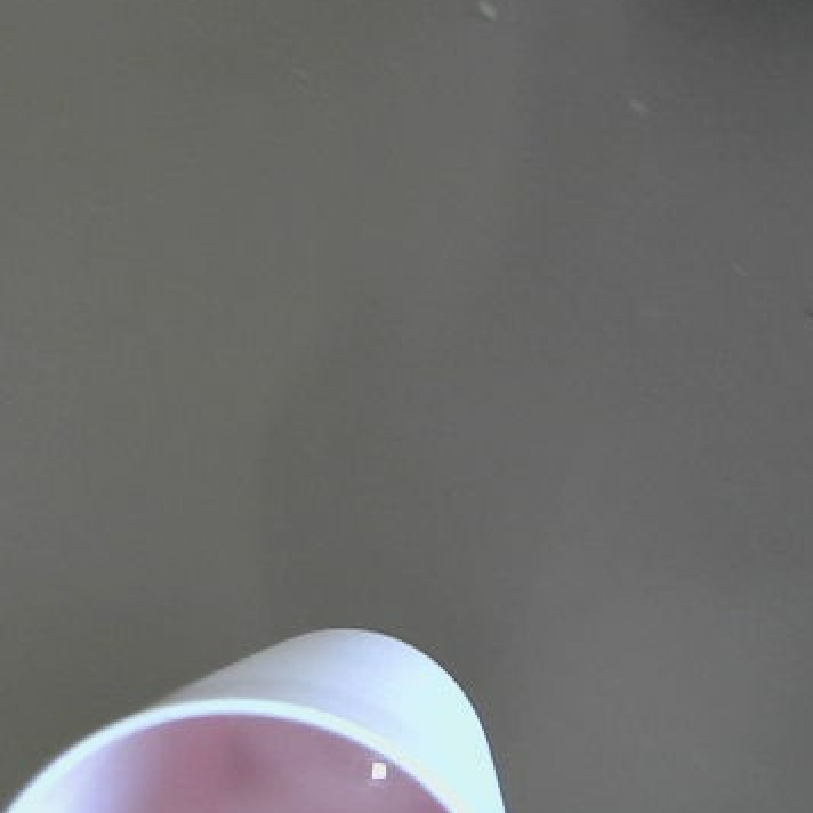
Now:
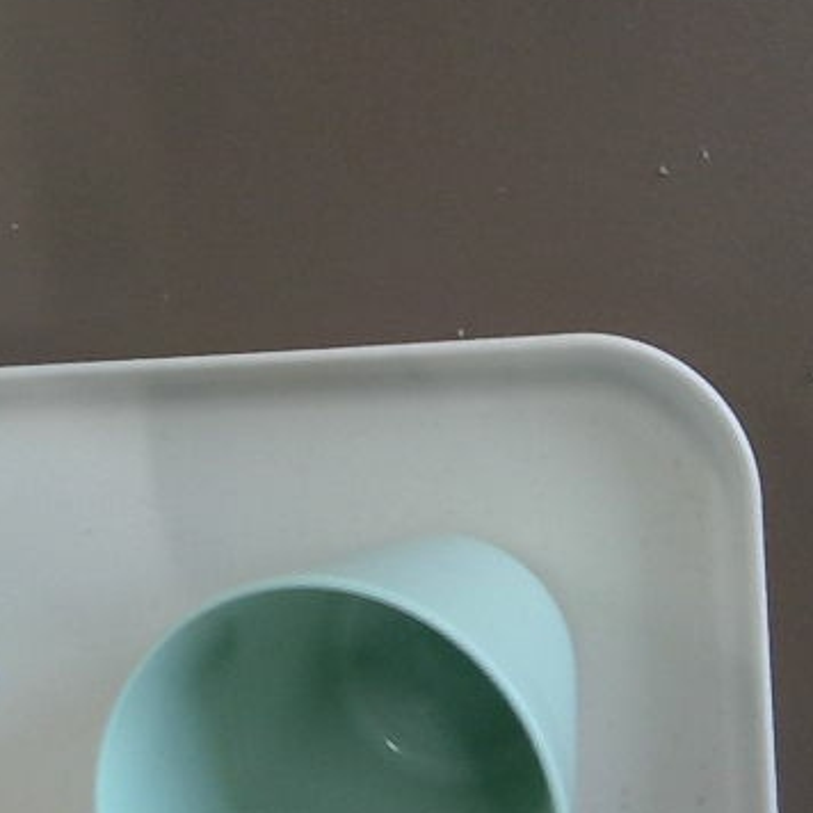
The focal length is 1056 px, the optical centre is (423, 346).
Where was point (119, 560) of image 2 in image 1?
out of view
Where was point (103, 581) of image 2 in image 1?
out of view
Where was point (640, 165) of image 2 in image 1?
out of view
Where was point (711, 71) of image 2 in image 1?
out of view
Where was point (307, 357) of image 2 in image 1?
out of view
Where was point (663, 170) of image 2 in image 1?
out of view
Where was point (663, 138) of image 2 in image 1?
out of view
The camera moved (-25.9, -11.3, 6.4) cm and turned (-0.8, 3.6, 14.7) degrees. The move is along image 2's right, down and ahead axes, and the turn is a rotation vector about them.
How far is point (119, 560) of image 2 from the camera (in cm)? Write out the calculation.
Same point in image 1: out of view, so can't triangulate
Estimated depth ≈ 26.0 cm
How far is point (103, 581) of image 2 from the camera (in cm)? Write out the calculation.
Same point in image 1: out of view, so can't triangulate
Estimated depth ≈ 26.2 cm
